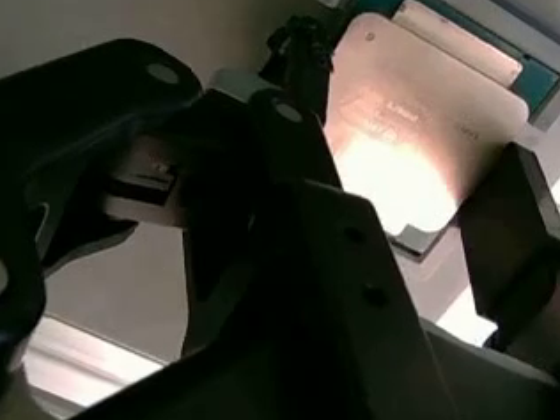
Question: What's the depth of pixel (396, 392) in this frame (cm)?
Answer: about 7.0 cm

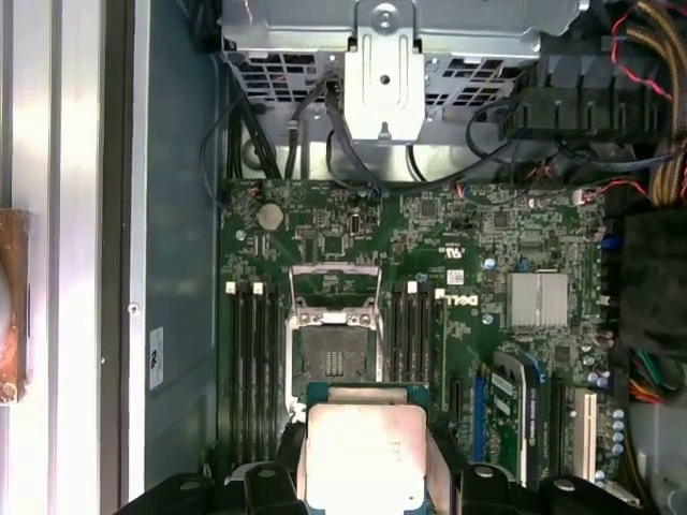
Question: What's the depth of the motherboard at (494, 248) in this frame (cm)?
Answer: about 33.6 cm

